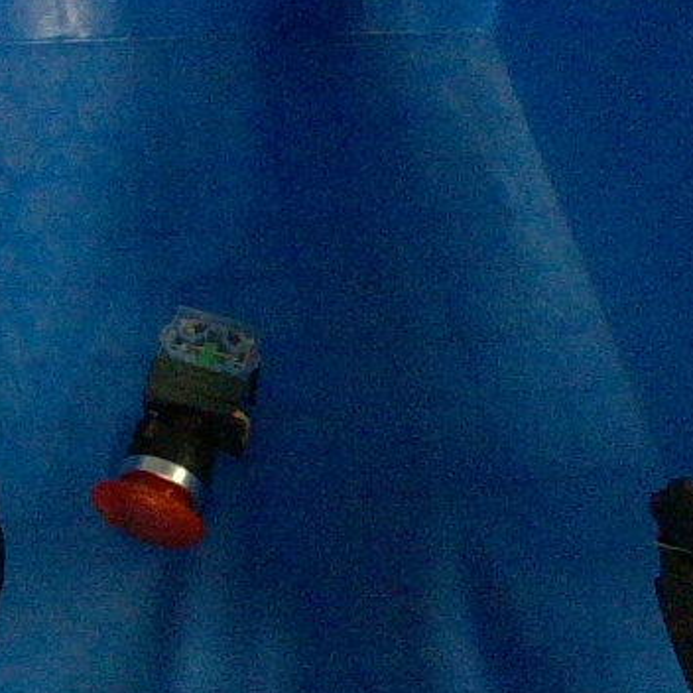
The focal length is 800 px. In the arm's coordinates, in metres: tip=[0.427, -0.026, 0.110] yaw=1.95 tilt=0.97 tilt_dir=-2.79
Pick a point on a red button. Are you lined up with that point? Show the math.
Red button: pixel (176, 438)
Going straight down, the gripper lands at: (269, 647)
Error right in the picture ≈ -0.030 m
Error up in the picture ≈ 0.063 m
Picture right, in the arm's axes = (cos(yaw), sin(yaw)) = (cos(1.95), sin(1.95)) = (-0.370, 0.929)
Picture up, in the arm's axes = (-sin(yaw), cos(yaw)) = (-0.929, -0.370)
Move = error right × picture right + error up × picture up = -0.030 × (-0.370, 0.929) + 0.063 × (-0.929, -0.370) = (-0.047, -0.051) m
New position = tip + move = (0.427, -0.026) + (-0.047, -0.051) = (0.380, -0.077) m
Length of the move = √((-0.047)² + (-0.051)²) = 0.069 m
Lined up (within 0.02 m)? 0.069 ≥ 0.02, so no
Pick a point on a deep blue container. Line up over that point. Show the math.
Deep blue container: pixel (432, 359)
Going straight down, the gripper lands at: (269, 647)
Error right in the picture ≈ 0.068 m
Error up in the picture ≈ 0.109 m
Picture right, in the arm's axes = (cos(yaw), sin(yaw)) = (cos(1.95), sin(1.95)) = (-0.370, 0.929)
Picture up, in the arm's axes = (-sin(yaw), cos(yaw)) = (-0.929, -0.370)
Move = error right × picture right + error up × picture up = 0.068 × (-0.370, 0.929) + 0.109 × (-0.929, -0.370) = (-0.126, 0.023) m
New position = tip + move = (0.427, -0.026) + (-0.126, 0.023) = (0.301, -0.003) m
Length of the move = √((-0.126)² + 0.023²) = 0.128 m
Lined up already (within 0.02 m)? 0.128 ≥ 0.02, so no
